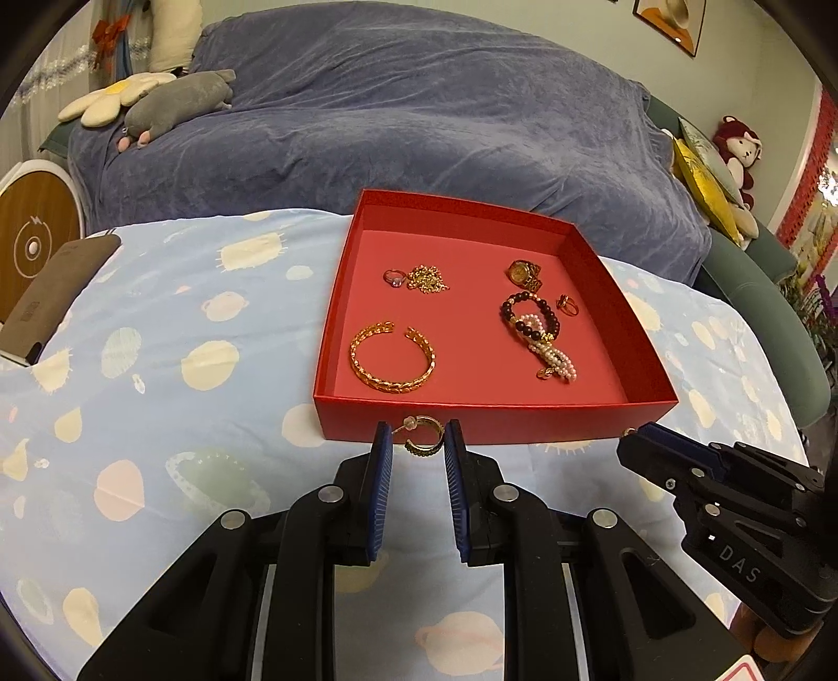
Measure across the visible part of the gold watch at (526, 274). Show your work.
Real size ≈ 3.6 cm
Edges: (509, 266), (542, 283)
Size in the image = √((542 - 509)² + (283 - 266)²) = 37 px
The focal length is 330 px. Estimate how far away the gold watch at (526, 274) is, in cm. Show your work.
Distance from the camera = focal length × real size / size in the image = 330 × 3.6 / 37 = 32.1 cm
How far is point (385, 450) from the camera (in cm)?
10.0
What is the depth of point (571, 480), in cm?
18.8
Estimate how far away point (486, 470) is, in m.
0.090
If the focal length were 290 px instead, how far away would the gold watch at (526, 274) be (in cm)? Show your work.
Distance from the camera = focal length × real size / size in the image = 290 × 3.6 / 37 = 28.2 cm
